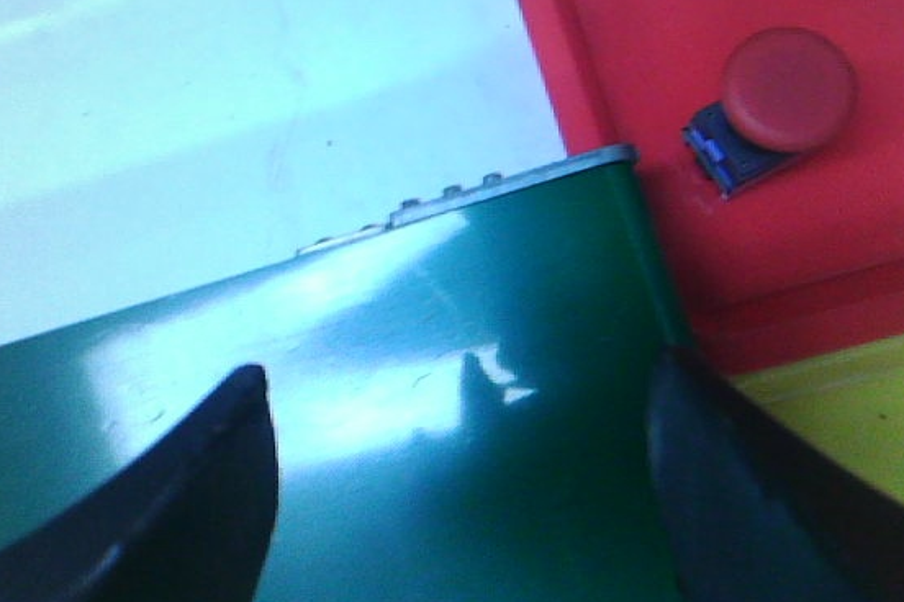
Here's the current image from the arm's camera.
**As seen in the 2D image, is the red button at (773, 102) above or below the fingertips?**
In the 2D image, the red button at (773, 102) is above the fingertips.

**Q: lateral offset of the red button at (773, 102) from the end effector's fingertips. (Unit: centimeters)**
9.0 centimeters right to line up with the red button at (773, 102).

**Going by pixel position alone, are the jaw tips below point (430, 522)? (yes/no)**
No.

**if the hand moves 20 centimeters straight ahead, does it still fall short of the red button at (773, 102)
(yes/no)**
No

